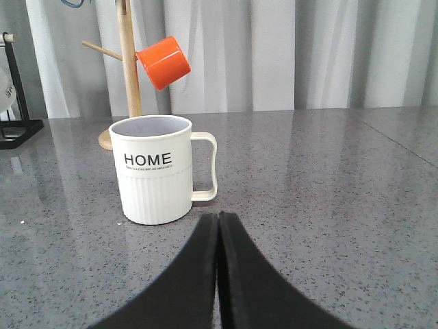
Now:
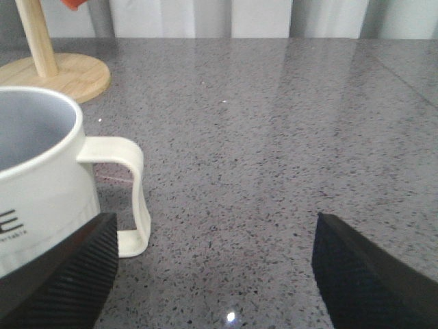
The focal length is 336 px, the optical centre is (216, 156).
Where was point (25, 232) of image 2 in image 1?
[171, 165]
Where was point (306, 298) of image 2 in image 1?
[304, 219]
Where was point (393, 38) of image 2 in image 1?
[373, 107]
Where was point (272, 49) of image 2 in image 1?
[282, 116]
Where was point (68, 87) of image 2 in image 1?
hidden
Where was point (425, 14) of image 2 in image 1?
[393, 89]
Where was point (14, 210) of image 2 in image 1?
[170, 153]
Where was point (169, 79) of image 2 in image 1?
[213, 134]
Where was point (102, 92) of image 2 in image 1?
hidden
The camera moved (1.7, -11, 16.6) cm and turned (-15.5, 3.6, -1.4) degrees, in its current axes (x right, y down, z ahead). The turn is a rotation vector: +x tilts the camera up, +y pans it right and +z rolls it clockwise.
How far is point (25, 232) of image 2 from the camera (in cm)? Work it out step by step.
In image 1: (171, 165)
Lens distortion: small
With the camera's turn undone = (171, 165) rotated by (15.5, -3.6, 1.4) degrees = (148, 71)
Parallax in y = 71 - 232 = -161 px
Pixels from centre = 71 - 156 = -85 px
Depth = (focal length * move down - pixels from centre * move ahead) / parallax = (336 * (-11) - (-85) * 16.6) / (-161) = (-3696 - (-1411)) / (-161) = -2285 / (-161) = 14.2 cm
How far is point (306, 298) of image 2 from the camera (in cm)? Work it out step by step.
In image 1: (304, 219)
Lens distortion: small
With the camera's turn undone = (304, 219) rotated by (15.5, -3.6, 1.4) degrees = (280, 129)
Parallax in y = 129 - 298 = -169 px
Pixels from centre = 129 - 156 = -27 px
Depth = (focal length * move down - pixels from centre * move ahead) / parallax = (336 * (-11) - (-27) * 16.6) / (-169) = (-3696 - (-448.2)) / (-169) = -3247.8 / (-169) = 19.2 cm
